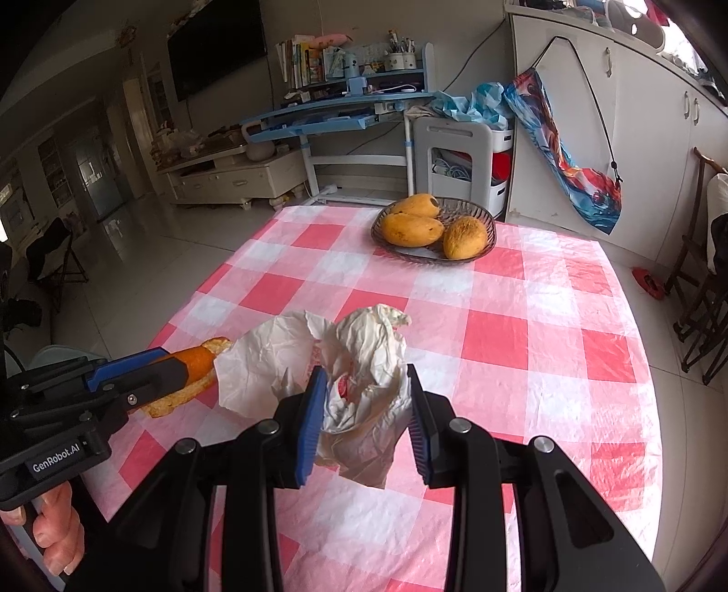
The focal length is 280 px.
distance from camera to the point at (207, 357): 5.8 inches
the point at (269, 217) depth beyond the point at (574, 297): 48.7 inches
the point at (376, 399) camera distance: 4.0 inches
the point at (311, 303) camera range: 10.5 inches
